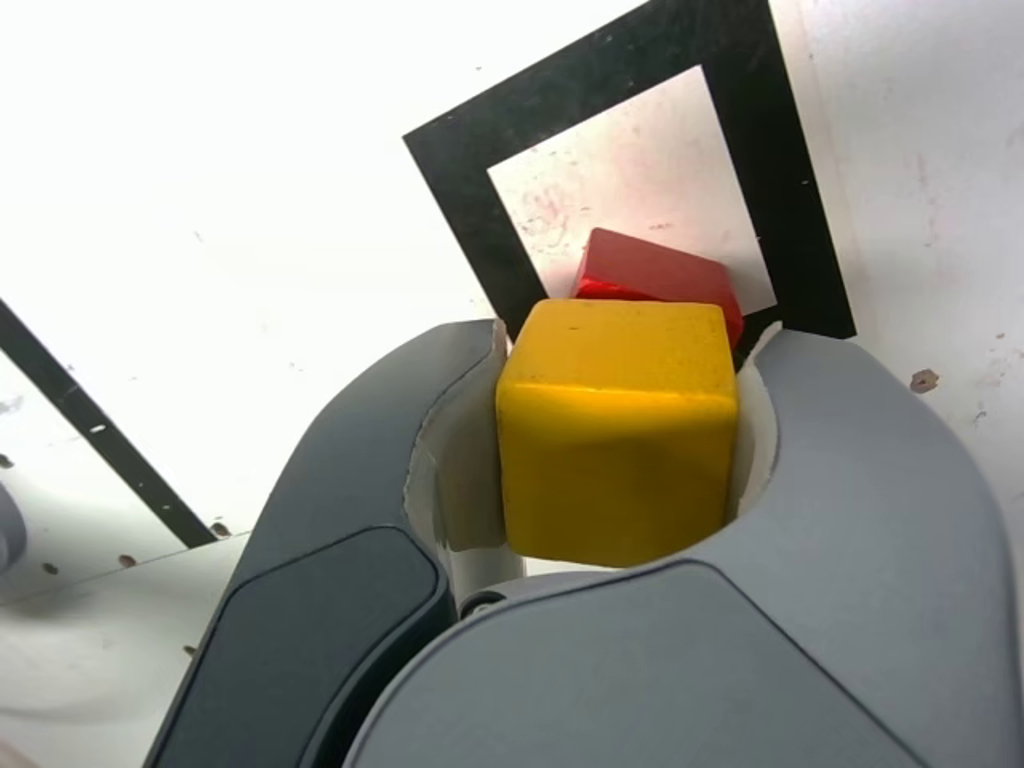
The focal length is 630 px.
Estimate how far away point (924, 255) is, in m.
0.17
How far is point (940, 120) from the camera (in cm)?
15.2
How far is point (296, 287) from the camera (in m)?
0.21
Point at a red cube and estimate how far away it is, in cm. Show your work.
Pixel: (663, 277)
Endpoints: (583, 258), (740, 309)
Span in pixels = √((740 − 583)² + (309 − 258)²) = 165 px
Actual span ≈ 4.2 cm
Distance from the camera = focal length × actual span / span in pixels = 630 × 4.2 / 165 = 16.0 cm
